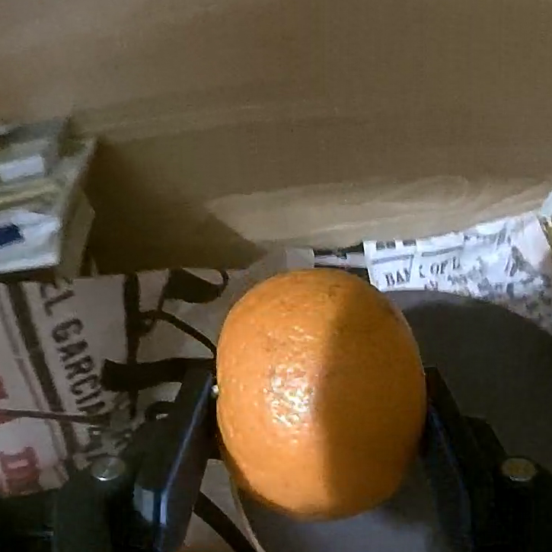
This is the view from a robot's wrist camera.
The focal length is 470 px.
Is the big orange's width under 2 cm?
No.

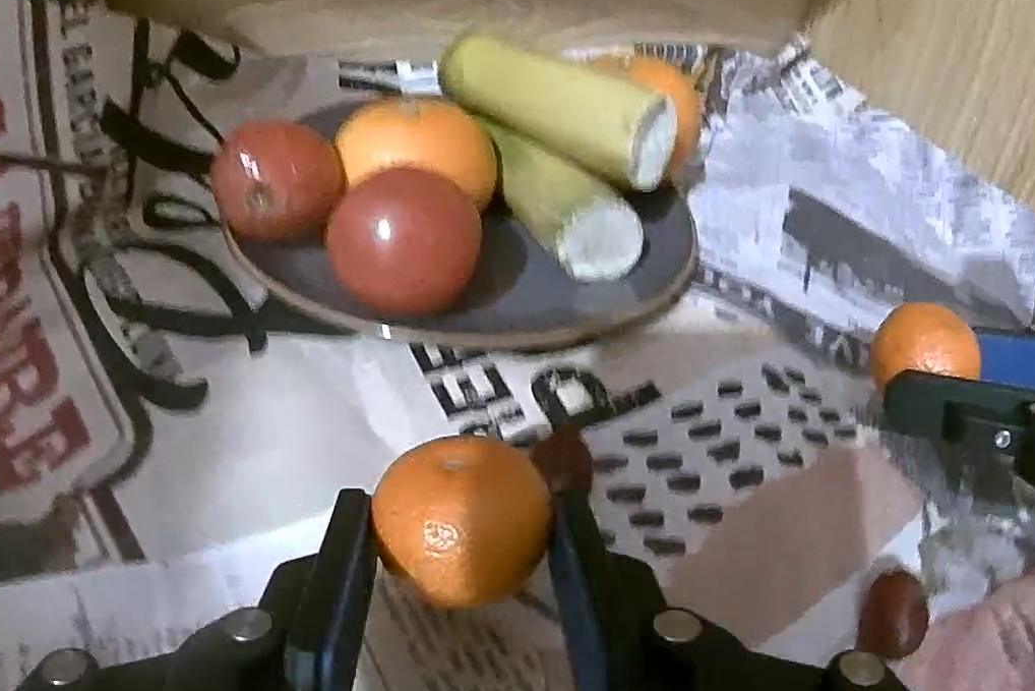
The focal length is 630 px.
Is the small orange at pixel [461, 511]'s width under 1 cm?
No.

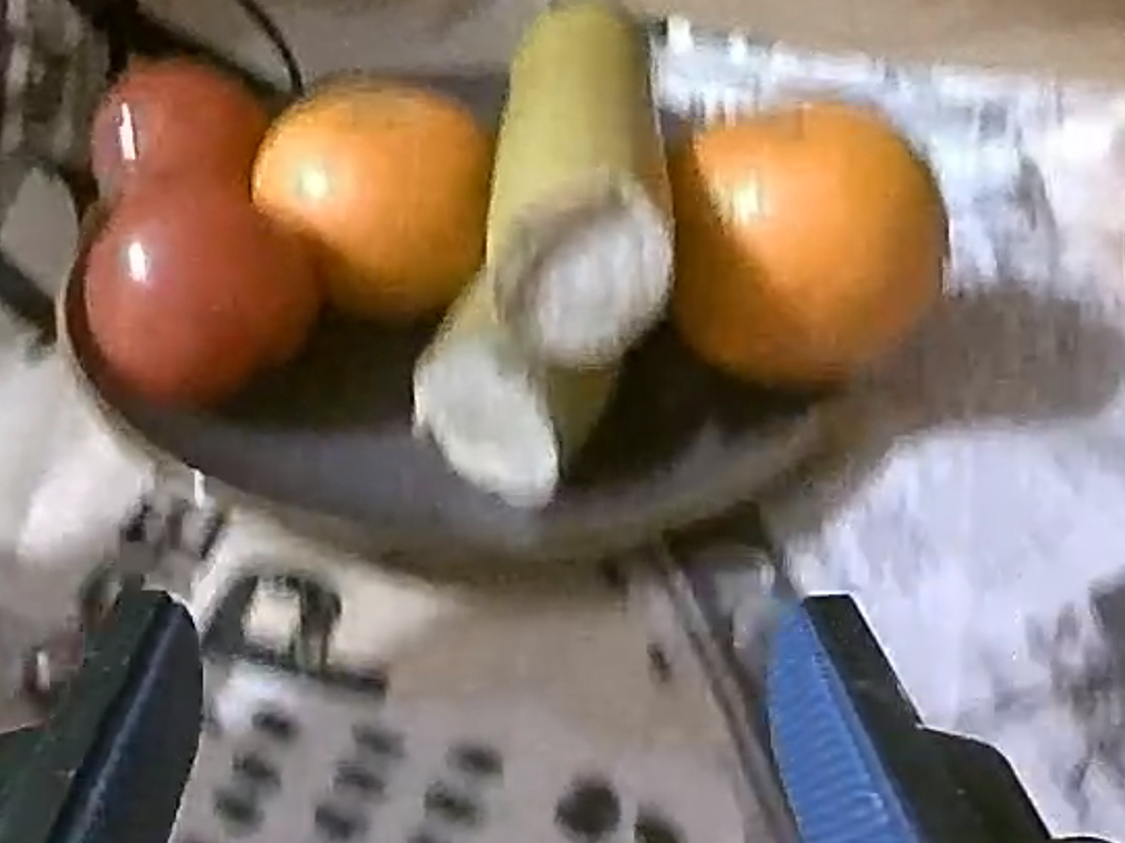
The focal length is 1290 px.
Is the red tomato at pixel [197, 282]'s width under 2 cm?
No.

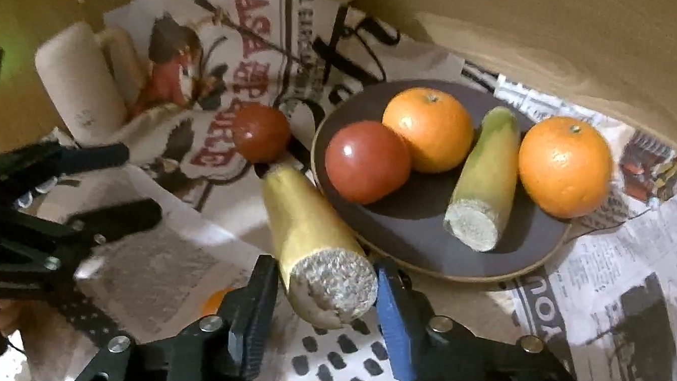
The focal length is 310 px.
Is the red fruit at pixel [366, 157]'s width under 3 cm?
No.

